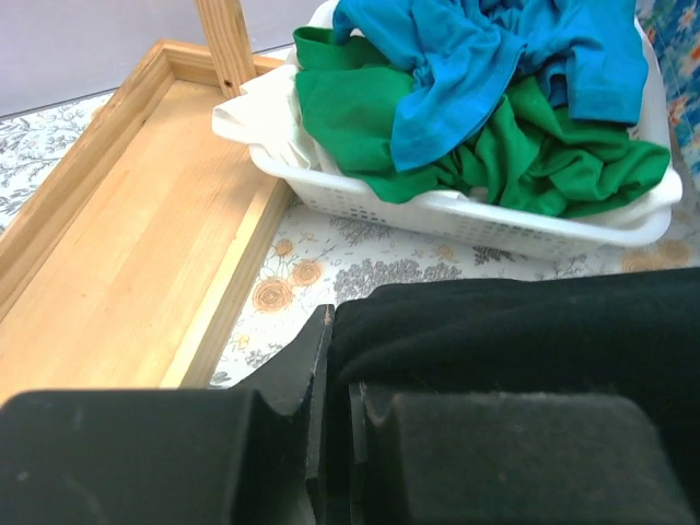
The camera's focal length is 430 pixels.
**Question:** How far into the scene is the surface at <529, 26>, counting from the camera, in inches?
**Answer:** 13.1 inches.

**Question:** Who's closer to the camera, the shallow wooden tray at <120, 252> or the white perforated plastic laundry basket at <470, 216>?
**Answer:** The white perforated plastic laundry basket.

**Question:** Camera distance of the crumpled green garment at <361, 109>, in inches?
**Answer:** 13.2 inches.

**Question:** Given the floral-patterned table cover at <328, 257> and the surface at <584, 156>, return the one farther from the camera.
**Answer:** The floral-patterned table cover at <328, 257>.

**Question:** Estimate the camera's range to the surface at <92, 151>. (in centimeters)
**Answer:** 47.3 centimeters.

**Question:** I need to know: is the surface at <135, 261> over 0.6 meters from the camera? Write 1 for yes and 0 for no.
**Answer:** 0

